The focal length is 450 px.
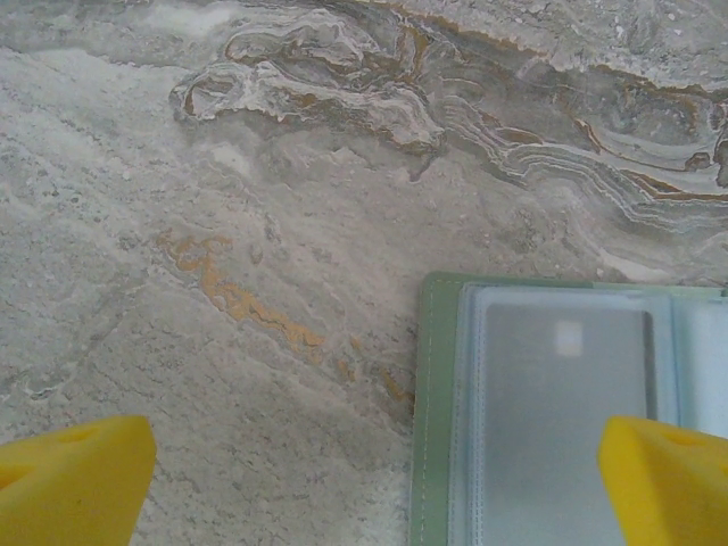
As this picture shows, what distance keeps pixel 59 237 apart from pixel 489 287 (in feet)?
0.515

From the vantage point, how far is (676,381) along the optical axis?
0.139 m

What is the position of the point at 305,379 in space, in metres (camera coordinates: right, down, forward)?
(-0.022, 0.036, 0.151)

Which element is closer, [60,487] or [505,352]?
[60,487]

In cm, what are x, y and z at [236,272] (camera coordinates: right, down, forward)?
(-4.8, 0.0, 15.9)

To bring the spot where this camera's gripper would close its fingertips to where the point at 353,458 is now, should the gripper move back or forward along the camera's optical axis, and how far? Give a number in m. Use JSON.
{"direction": "forward", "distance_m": 0.054}

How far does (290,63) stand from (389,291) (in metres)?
0.098

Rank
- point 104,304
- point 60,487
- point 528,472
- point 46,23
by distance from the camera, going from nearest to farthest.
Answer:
point 60,487 < point 528,472 < point 104,304 < point 46,23

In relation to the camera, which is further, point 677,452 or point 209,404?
point 209,404

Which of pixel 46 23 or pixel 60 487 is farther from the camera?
pixel 46 23

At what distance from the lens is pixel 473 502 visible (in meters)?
0.136

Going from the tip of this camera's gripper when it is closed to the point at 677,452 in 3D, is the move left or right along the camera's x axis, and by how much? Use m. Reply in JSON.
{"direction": "right", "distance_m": 0.049}

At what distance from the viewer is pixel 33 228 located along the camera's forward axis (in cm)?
16.4

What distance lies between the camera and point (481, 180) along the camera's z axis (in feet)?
0.533

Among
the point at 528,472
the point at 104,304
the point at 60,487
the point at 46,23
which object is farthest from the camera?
the point at 46,23

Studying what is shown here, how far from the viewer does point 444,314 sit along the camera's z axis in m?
0.151

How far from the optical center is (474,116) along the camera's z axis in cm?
16.7

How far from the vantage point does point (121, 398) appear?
152 millimetres

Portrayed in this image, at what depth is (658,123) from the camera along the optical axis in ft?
0.539

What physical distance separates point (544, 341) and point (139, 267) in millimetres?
142

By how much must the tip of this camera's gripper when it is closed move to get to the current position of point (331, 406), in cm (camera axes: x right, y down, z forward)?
(-1.4, 1.0, 5.7)

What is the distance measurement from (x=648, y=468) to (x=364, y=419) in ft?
0.290

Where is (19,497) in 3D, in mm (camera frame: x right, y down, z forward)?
(-48, 31, 61)

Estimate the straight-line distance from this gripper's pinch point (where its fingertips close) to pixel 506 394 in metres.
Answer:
0.062

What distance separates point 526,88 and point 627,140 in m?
0.042

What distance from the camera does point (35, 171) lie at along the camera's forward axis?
0.169 metres

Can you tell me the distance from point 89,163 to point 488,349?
16.1 centimetres
